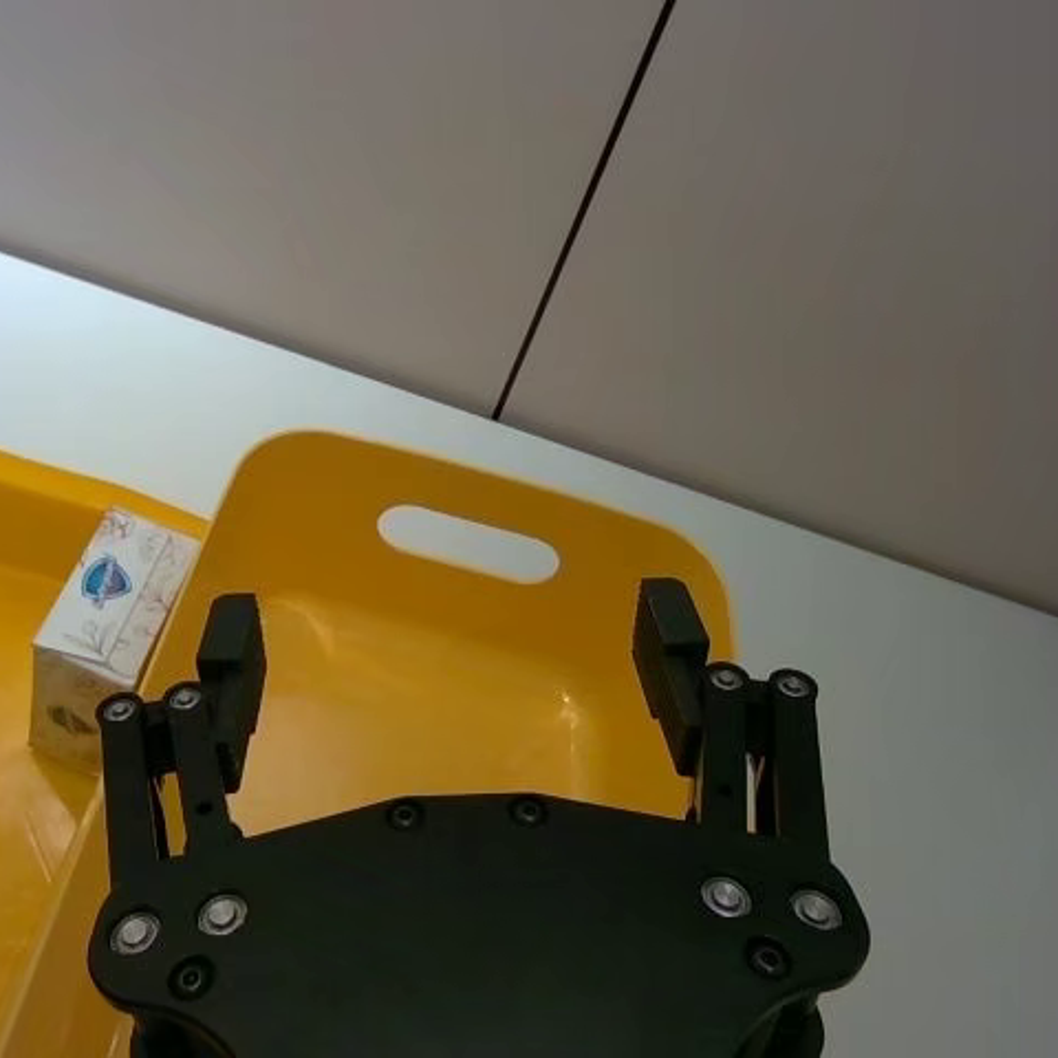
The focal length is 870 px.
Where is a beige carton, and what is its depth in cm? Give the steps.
Location: (115, 629)
Edge pixels: (50, 611), (146, 656)
Size in pixels = √((146 − 50)² + (656 − 611)²) = 106 px
Real size ≈ 3.4 cm
Distance = focal length × real size / size in pixels = 870 × 3.4 / 106 = 27.9 cm
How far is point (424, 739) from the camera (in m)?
0.393
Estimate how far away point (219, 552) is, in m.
0.320
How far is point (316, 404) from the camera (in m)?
0.494
